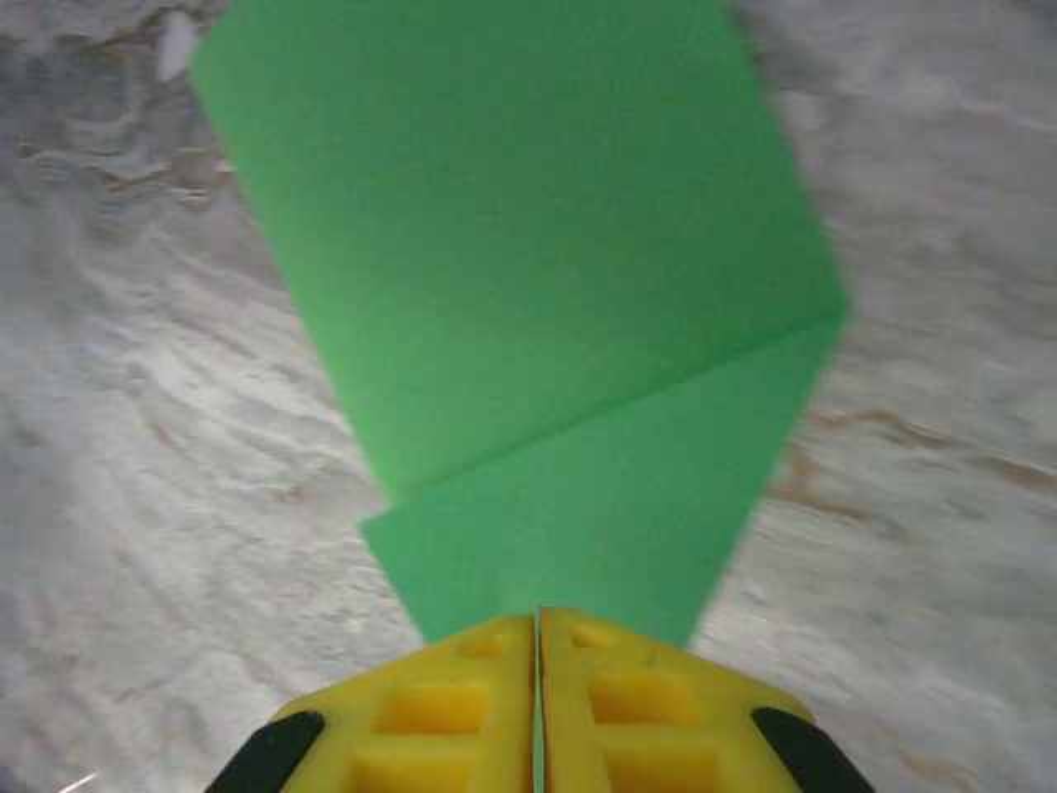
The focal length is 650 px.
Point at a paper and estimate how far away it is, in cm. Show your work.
Pixel: (534, 210)
Edges: (329, 370), (801, 190)
Size in pixels = √((801 - 329)² + (370 - 190)²) = 505 px
Physical size ≈ 10.3 cm
Distance = focal length × physical size / size in pixels = 650 × 10.3 / 505 = 13.3 cm
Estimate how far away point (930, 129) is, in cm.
9.5
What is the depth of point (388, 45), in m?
0.128
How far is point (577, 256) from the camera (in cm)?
11.9
